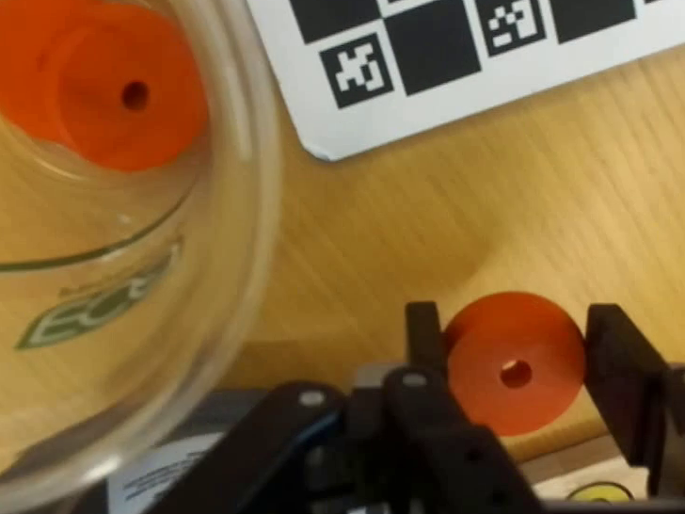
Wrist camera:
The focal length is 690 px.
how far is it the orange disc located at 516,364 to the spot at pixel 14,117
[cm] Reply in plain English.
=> About 13.5 cm.
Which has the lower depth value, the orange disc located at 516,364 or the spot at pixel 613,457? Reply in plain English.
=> The nearer one is the orange disc located at 516,364.
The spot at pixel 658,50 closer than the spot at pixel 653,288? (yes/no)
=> Yes
